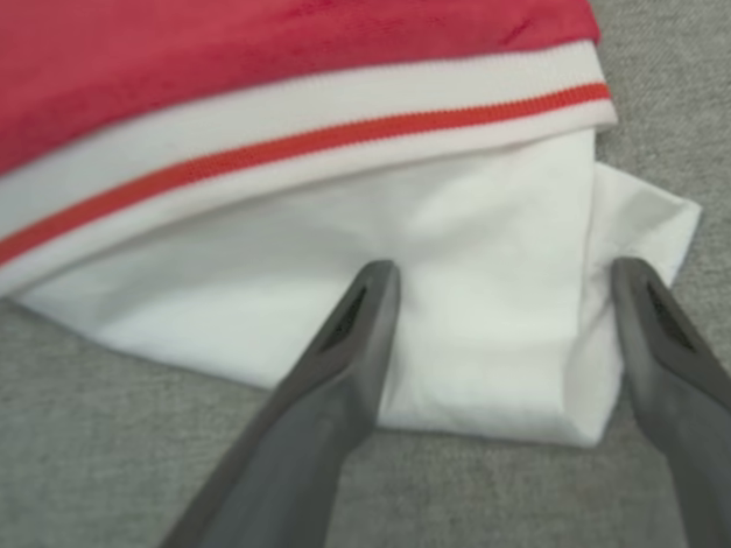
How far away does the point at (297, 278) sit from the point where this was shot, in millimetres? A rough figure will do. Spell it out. one hundred six millimetres
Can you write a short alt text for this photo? Two grey gripper fingers reach toward white fabric beside a red garment with a striped trim, on a grey cloth surface.
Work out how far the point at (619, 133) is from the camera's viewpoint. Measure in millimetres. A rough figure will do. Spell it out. one hundred millimetres
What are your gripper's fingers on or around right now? My fingers are at a piece of folded white fabric, though it isn't clear whether they are gripping it.
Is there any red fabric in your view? Yes, there is.
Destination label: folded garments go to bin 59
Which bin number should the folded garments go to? The folded garments should go to bin 59.
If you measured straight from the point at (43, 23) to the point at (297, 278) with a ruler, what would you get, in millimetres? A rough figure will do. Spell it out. sixty-four millimetres
